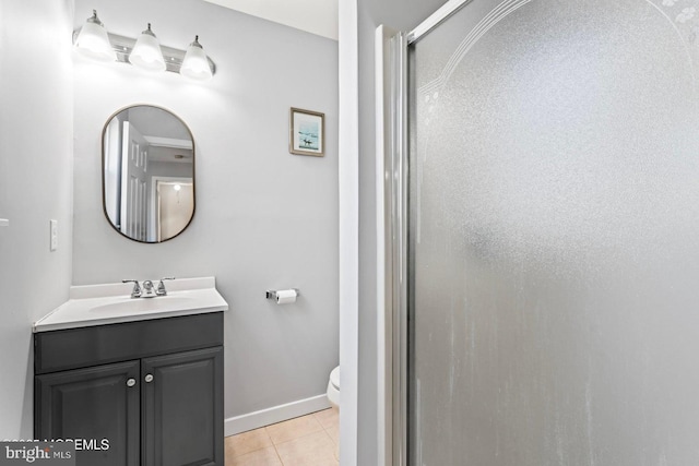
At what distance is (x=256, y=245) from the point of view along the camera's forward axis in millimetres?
2129

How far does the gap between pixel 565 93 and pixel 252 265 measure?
1.85 m

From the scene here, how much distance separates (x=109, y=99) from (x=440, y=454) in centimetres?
219

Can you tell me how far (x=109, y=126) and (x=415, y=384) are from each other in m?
1.95

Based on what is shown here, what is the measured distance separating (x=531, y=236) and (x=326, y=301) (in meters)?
1.79

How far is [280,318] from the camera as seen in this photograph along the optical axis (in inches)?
86.7

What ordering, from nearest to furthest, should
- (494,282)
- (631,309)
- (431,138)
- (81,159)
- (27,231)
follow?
(631,309), (494,282), (431,138), (27,231), (81,159)

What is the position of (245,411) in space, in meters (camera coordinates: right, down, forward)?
(-0.64, 1.10, 2.08)

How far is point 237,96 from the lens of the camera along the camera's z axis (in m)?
2.07

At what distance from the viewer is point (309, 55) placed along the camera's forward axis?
230 cm

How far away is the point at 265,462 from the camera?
1.79 meters

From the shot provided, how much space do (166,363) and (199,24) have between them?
1870 millimetres

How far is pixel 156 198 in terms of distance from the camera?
190 centimetres

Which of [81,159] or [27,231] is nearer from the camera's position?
[27,231]

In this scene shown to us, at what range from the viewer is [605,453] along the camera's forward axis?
0.60 metres

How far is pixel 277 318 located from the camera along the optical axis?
7.20 feet

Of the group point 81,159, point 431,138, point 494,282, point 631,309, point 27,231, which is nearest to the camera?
point 631,309

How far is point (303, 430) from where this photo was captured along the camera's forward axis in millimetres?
2082

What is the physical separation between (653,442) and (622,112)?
546mm

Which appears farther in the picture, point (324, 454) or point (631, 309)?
point (324, 454)

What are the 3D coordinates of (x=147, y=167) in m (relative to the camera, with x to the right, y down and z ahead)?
(-1.13, -0.37, 1.90)

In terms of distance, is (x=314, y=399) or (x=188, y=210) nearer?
(x=188, y=210)

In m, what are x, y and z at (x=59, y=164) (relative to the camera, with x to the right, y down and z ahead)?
(-1.30, -0.31, 1.52)
